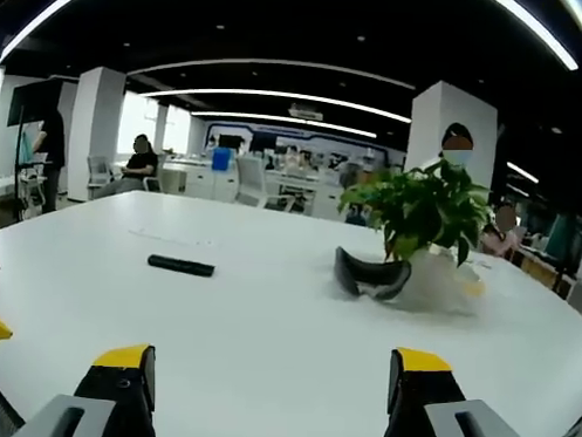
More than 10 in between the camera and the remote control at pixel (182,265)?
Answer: yes
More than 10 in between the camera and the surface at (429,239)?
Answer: yes
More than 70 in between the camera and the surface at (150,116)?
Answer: yes
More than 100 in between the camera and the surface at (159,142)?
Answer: yes
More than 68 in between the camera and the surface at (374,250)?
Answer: no
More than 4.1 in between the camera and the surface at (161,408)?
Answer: yes
